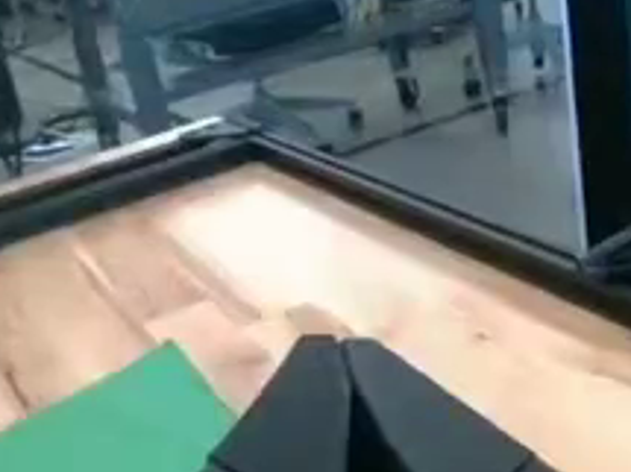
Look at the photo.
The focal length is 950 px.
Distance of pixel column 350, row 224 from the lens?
~65.3 centimetres
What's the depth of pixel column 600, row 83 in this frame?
~154.4 centimetres
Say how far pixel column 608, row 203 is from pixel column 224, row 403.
~128.5 centimetres
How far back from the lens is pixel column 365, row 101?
~380.6 centimetres
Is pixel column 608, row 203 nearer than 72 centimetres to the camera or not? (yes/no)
No
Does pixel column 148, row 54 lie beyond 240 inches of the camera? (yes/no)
No
